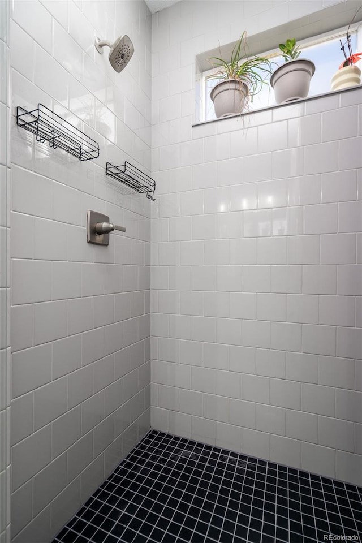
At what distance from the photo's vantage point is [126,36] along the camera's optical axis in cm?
105

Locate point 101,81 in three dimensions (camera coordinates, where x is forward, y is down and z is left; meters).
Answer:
(1.16, -0.83, 0.35)

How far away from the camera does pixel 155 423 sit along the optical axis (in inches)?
61.6

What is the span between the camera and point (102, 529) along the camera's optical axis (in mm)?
958

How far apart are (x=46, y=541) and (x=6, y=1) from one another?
161cm

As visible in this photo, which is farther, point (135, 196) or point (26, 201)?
point (135, 196)

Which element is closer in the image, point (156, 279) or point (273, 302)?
point (273, 302)

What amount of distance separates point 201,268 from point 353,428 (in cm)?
100

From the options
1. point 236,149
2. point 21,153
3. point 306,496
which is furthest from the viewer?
point 236,149

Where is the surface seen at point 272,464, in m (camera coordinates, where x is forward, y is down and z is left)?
(1.30, 0.94, -0.45)

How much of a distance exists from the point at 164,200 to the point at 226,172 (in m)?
0.38

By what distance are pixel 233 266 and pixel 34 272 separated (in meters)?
0.91

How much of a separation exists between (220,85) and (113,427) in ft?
5.86

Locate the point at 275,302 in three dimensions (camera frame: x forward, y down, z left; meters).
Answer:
(1.31, 0.15, -0.46)

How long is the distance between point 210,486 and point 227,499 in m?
0.09

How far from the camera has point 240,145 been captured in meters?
1.38

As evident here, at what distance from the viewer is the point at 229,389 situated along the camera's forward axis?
140 centimetres

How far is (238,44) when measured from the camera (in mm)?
1442

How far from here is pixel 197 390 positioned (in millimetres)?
1470

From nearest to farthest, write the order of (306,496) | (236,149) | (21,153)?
(21,153) → (306,496) → (236,149)

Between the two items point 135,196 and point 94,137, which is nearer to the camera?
point 94,137

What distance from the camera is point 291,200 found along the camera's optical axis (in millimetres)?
1285

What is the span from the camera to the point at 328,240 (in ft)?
4.01
